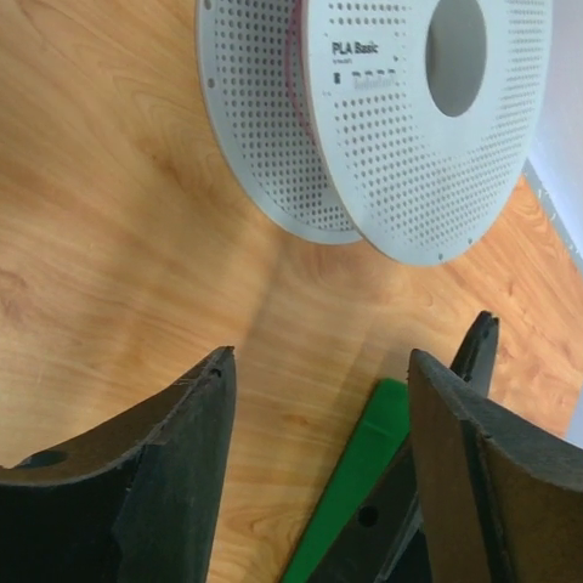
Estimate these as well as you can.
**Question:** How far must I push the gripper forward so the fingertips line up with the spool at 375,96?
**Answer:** The spool at 375,96: 0.111 meters.

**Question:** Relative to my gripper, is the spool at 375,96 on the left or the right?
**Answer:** Right, judging by the image.

